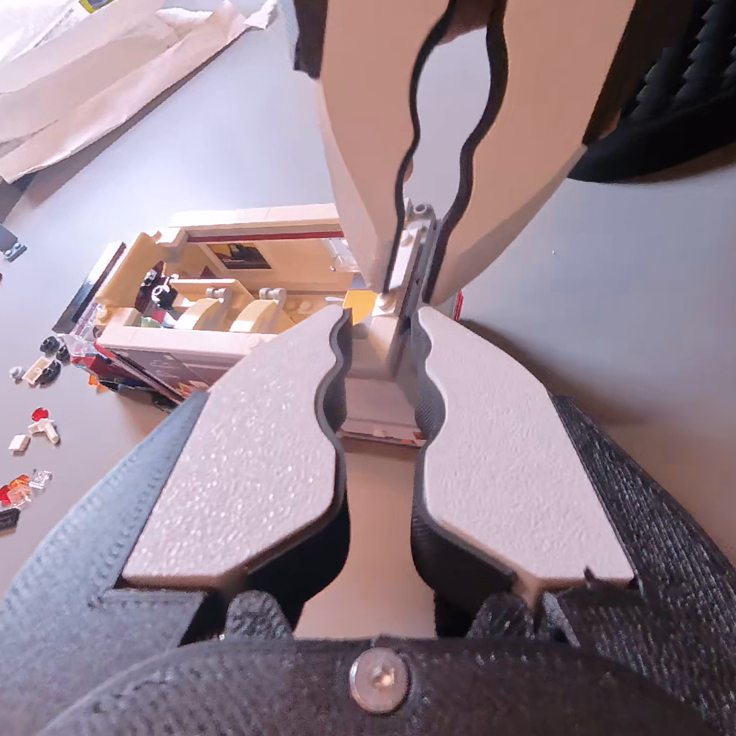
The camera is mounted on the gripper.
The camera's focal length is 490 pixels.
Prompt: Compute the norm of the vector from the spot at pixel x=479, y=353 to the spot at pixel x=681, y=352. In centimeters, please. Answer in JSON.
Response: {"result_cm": 11.1}

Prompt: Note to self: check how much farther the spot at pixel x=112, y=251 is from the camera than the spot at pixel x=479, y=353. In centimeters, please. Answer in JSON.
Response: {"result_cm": 11.3}

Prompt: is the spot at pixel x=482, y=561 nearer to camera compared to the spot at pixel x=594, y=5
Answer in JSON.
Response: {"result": true}

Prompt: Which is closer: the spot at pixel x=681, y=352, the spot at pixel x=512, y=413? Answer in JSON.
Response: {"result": "spot at pixel x=512, y=413"}

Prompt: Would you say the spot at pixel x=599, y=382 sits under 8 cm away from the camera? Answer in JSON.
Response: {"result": false}

